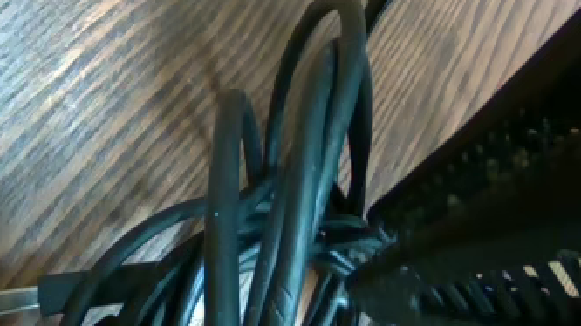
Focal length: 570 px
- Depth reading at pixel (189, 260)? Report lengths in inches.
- about 5.0 in
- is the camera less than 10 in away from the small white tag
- no small white tag visible
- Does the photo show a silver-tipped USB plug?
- yes
